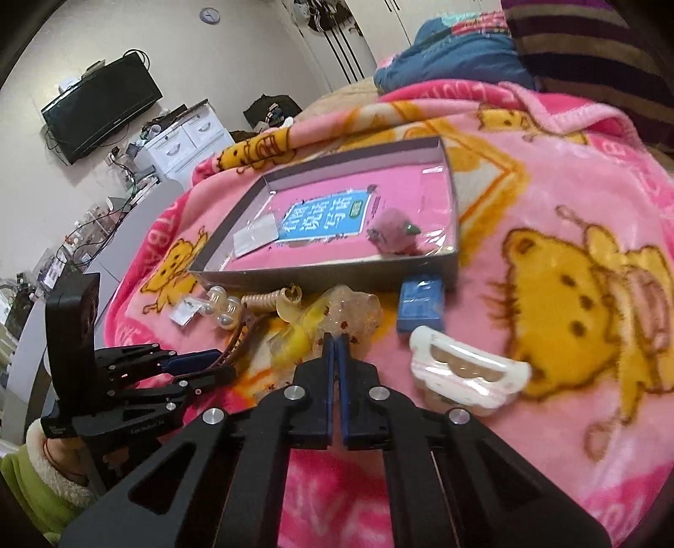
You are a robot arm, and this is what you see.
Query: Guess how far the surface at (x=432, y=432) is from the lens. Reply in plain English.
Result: I'd estimate 6.6 centimetres.
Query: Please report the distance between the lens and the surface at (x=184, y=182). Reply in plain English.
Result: Its depth is about 122.0 centimetres.
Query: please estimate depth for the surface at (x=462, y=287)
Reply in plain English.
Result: It's 18.7 centimetres away.
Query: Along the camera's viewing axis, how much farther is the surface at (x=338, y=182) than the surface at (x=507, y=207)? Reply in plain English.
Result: The surface at (x=338, y=182) is 15.5 centimetres farther back.
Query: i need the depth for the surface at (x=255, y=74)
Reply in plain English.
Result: About 186.8 centimetres.
